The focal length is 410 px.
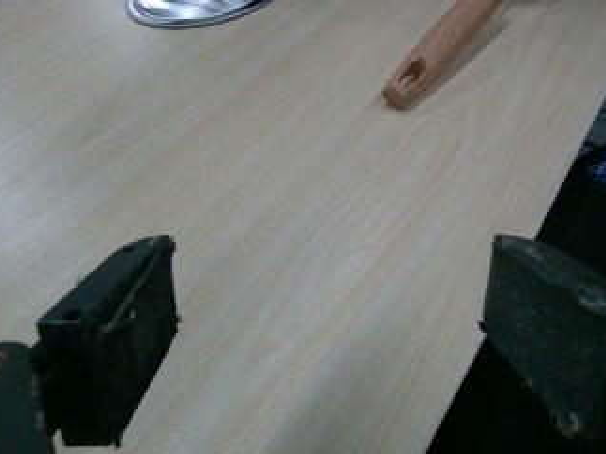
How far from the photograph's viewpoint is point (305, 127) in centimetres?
23.5

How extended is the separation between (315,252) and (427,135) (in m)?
0.095

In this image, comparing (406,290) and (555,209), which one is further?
(555,209)

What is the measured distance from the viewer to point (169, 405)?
0.482 ft

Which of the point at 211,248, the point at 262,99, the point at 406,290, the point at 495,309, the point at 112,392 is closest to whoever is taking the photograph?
the point at 112,392

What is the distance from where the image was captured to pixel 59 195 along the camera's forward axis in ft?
0.720

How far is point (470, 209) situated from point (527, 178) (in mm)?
35

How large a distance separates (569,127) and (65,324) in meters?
0.242

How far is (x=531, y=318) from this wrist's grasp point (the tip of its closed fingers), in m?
0.051

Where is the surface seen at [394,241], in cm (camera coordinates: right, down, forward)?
(4.0, 0.6, 18.2)

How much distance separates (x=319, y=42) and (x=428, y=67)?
9.0 cm

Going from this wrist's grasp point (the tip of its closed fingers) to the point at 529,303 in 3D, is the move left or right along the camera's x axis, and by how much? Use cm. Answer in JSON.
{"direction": "right", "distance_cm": 3.6}

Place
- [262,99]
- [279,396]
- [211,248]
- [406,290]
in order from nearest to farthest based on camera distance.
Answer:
[279,396] → [406,290] → [211,248] → [262,99]

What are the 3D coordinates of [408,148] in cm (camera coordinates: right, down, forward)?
(5.5, -4.1, 21.6)

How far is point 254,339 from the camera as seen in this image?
0.524 feet

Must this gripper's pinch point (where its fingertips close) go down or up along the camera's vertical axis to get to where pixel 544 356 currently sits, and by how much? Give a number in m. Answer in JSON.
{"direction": "down", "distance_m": 0.017}

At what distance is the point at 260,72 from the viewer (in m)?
0.273

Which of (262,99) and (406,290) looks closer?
(406,290)

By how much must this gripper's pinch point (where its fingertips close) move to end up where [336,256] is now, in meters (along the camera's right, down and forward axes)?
(0.006, 0.005, 0.066)

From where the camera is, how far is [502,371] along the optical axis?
0.472 feet

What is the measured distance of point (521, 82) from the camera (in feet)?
0.793

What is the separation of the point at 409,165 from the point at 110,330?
0.568 feet

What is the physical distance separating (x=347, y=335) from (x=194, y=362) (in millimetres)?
59

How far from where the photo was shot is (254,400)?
14.6 centimetres

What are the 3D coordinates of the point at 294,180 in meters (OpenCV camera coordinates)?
(-0.004, -0.024, 0.210)

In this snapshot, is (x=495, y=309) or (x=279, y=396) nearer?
(x=495, y=309)

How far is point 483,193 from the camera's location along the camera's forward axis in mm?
194
